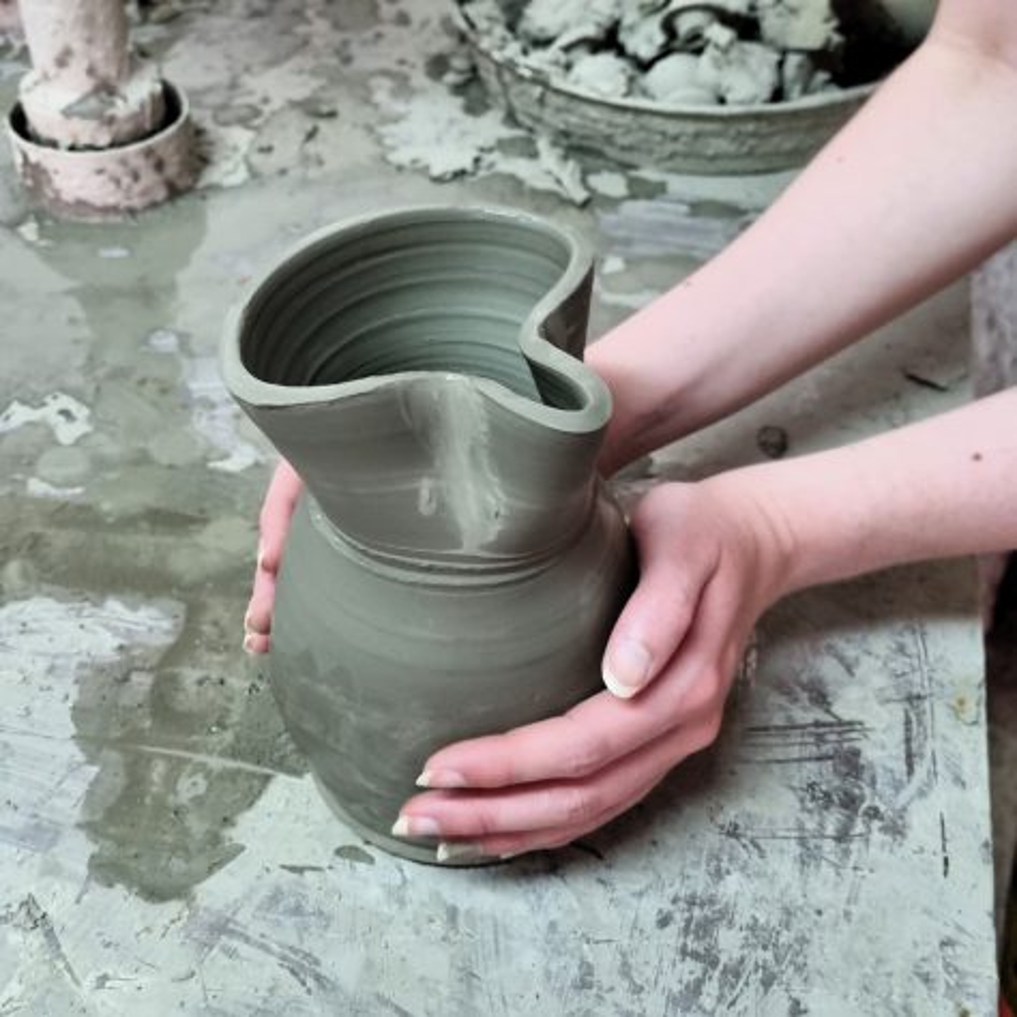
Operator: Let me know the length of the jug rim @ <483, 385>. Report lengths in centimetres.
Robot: around 12.0 cm
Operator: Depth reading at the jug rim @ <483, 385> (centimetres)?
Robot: around 59.0 cm
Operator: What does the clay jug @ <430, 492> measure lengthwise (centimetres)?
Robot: around 22.1 cm
